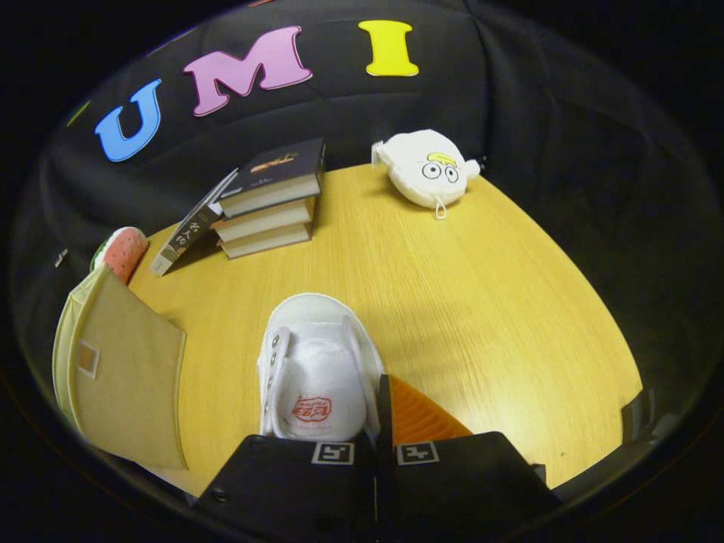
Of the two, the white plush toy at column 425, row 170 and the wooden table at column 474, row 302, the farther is the white plush toy.
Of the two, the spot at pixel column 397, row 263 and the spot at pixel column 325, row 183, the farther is the spot at pixel column 325, row 183.
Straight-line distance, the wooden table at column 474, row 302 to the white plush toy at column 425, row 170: 24.7 cm.
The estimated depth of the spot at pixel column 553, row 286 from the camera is 25.3 cm.
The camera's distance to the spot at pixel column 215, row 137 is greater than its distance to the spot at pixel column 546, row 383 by 36.3 cm.
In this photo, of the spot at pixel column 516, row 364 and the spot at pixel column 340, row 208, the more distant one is the spot at pixel column 340, row 208.
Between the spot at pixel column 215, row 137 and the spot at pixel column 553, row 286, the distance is 89.2 cm.
